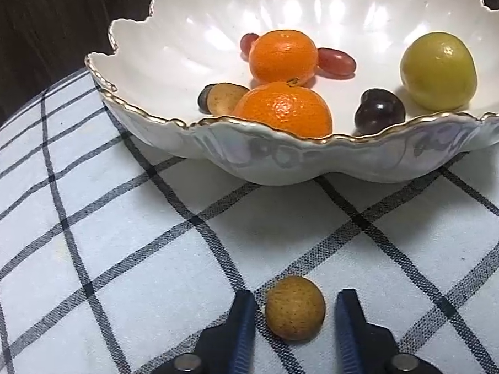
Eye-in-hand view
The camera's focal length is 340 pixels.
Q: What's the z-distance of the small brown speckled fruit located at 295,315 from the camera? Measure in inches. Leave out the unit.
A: 4.4
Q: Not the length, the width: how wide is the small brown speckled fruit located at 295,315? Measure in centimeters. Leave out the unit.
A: 2.2
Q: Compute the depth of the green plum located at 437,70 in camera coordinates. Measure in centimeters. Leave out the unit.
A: 16.1
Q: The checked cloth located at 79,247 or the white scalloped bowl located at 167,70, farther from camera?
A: white scalloped bowl
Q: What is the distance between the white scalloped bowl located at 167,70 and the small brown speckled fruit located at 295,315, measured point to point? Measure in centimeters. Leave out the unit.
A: 19.3
